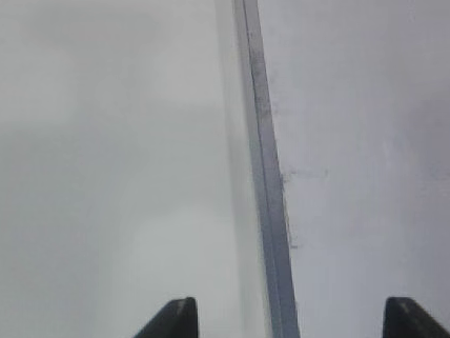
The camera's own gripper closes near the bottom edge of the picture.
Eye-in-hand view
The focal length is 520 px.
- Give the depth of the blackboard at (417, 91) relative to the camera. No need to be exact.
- 40 centimeters
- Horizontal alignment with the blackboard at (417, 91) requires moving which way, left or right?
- right
